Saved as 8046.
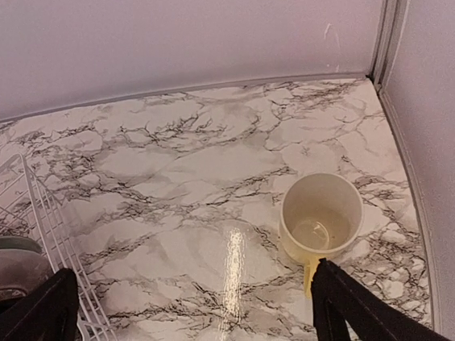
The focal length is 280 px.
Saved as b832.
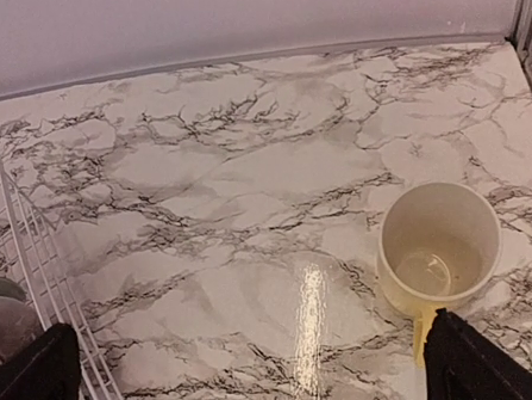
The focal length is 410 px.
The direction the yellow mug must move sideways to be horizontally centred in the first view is left.
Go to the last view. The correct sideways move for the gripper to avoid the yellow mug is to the left.
